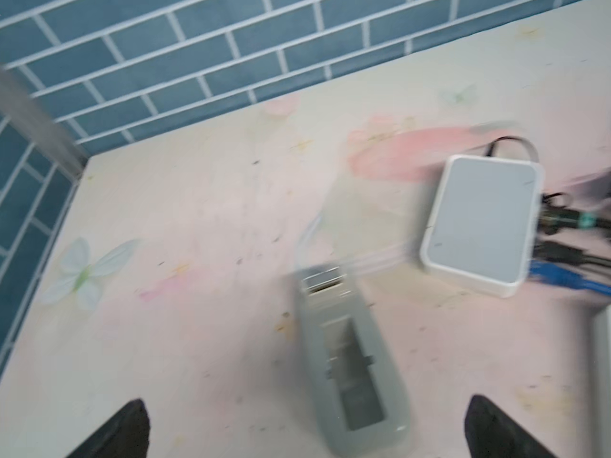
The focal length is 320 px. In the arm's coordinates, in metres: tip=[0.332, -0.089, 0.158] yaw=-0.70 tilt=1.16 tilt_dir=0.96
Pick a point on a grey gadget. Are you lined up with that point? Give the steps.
Grey gadget: at (346, 373)
Where the gripper would land if lowered straight down: (340, 453)
Offset right in the image ≈ 0.006 m
Offset up in the image ≈ 0.039 m
Image right, in the arm's axes = (cos(yaw), sin(yaw)) = (cos(-0.70), sin(-0.70)) = (0.765, -0.644)
Image up, in the arm's axes = (-sin(yaw), cos(yaw)) = (0.644, 0.765)
Move = offset right × image right + offset up × image up = 0.006 × (0.765, -0.644) + 0.039 × (0.644, 0.765) = (0.030, 0.026) m
Goal = tip + move = (0.332, -0.089) + (0.030, 0.026) = (0.362, -0.063) m
Distance to move = √(0.030² + 0.026²) = 0.040 m
Lined up (within 0.02 m)? 0.040 ≥ 0.02, so no
